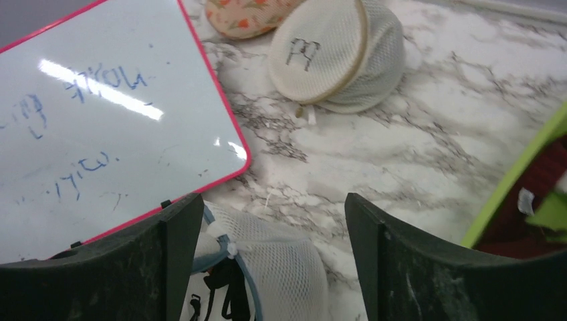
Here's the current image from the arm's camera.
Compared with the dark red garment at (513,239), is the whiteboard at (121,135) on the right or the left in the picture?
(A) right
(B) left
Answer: B
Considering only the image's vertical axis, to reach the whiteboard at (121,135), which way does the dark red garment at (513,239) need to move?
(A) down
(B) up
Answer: B
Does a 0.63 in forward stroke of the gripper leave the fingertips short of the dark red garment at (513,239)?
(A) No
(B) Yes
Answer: B
